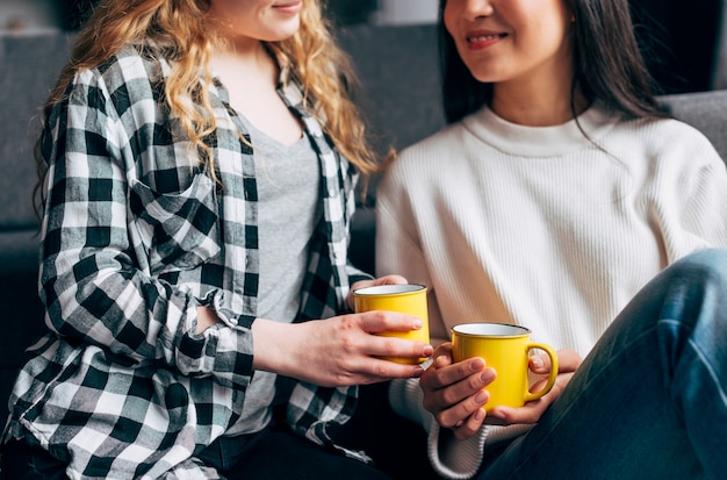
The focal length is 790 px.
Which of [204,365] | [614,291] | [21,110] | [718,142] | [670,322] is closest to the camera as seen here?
[670,322]

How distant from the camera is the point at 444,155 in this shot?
1.36 metres

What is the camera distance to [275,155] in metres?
1.17

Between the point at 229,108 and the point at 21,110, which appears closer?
the point at 229,108

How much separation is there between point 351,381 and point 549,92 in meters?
0.60

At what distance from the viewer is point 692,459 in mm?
947

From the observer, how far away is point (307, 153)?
1.22 m

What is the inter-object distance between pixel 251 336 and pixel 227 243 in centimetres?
14

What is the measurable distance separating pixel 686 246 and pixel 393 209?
1.54 feet

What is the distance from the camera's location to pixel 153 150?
107cm

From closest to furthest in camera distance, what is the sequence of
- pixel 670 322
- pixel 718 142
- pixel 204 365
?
pixel 670 322 → pixel 204 365 → pixel 718 142

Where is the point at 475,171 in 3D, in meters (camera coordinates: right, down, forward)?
(0.19, -0.12, 1.33)

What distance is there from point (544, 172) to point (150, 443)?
0.73 metres

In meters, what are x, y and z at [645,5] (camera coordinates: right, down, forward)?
(0.66, -0.55, 1.87)

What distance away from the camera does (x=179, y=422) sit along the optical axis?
107 centimetres

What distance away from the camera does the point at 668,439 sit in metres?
0.93

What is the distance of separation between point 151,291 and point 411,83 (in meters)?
1.01

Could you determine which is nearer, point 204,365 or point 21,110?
point 204,365

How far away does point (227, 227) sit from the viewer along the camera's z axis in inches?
43.1

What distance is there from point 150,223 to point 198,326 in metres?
0.16

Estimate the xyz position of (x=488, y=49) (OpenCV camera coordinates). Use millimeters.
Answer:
(194, -297, 1237)

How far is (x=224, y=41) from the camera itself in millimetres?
1188
